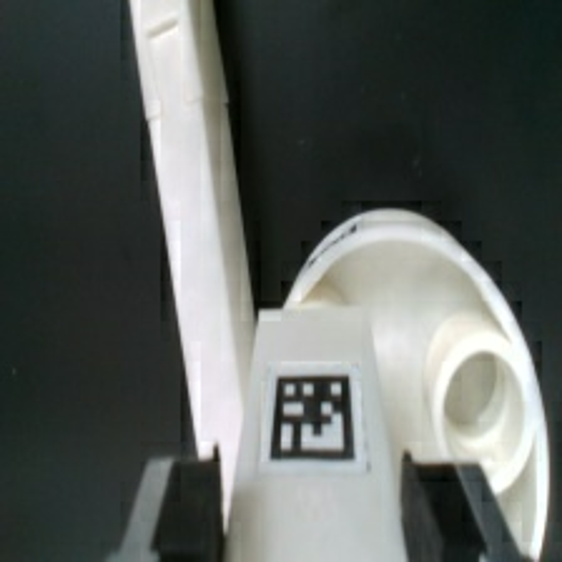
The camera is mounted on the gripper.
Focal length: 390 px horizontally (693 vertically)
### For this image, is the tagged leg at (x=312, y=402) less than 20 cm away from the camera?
Yep

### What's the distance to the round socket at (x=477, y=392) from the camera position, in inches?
6.2 in

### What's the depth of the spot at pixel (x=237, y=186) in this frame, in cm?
17.1 cm

